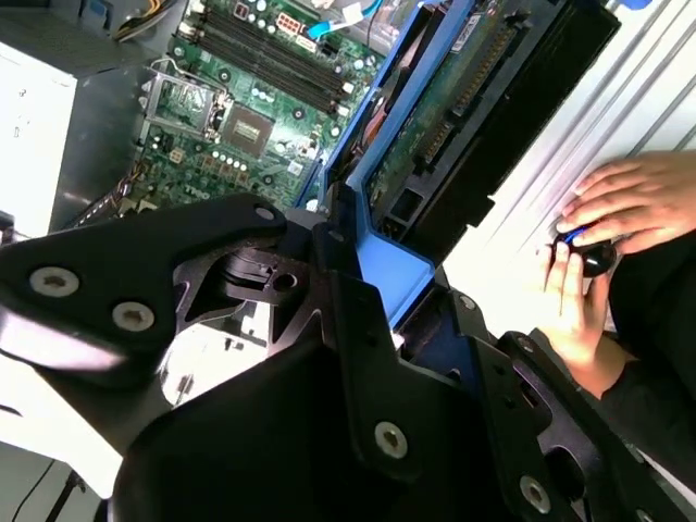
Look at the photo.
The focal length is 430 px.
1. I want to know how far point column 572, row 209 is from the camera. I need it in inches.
18.8 inches
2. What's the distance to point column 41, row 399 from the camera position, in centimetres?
6.4 centimetres
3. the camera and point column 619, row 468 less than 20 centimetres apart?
yep
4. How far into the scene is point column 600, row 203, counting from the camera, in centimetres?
44.7 centimetres
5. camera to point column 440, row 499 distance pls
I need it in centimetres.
6.6 centimetres
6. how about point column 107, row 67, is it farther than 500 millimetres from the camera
nope
